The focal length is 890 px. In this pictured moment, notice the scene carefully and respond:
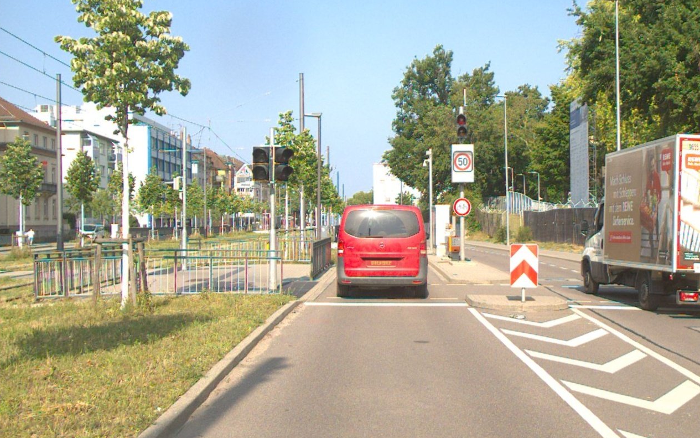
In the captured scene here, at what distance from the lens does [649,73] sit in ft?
153

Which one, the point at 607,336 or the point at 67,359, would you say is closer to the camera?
the point at 67,359

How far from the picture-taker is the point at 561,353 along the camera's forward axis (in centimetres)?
1057

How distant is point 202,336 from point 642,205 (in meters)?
9.21

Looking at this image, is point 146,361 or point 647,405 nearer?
point 647,405

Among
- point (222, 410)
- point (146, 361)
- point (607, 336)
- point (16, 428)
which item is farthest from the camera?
point (607, 336)

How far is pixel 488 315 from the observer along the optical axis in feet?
49.1

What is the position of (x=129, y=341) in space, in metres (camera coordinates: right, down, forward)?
(-2.55, 1.36, 10.55)

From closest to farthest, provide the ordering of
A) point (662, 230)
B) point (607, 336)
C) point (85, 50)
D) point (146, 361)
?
point (146, 361) → point (607, 336) → point (85, 50) → point (662, 230)

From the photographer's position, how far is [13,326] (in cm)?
1434

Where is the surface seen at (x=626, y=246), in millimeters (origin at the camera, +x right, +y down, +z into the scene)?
(5458, 524, 17404)

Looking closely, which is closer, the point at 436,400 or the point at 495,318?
the point at 436,400

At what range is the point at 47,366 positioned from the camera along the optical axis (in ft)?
28.5

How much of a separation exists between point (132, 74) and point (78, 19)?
114 cm

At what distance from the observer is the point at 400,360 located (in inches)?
394

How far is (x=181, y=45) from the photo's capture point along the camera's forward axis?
577 inches

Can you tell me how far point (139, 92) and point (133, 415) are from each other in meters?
9.54

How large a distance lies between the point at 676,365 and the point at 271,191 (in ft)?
40.1

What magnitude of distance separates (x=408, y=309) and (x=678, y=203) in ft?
16.3

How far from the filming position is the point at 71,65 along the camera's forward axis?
14.8m

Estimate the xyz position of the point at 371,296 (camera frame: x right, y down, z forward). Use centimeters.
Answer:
(45, 155, 1867)

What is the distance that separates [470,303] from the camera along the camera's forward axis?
16995mm

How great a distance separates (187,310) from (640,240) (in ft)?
27.6
